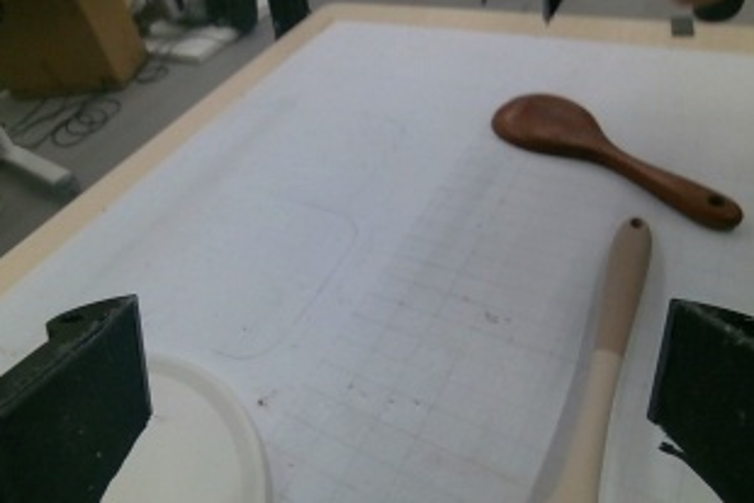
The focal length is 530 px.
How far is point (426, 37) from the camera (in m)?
0.60
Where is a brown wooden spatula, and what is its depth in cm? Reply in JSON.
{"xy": [541, 122], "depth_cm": 42.8}
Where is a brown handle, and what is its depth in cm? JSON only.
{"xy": [633, 241], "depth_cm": 32.1}
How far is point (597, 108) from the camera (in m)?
0.46
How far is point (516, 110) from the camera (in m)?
0.45
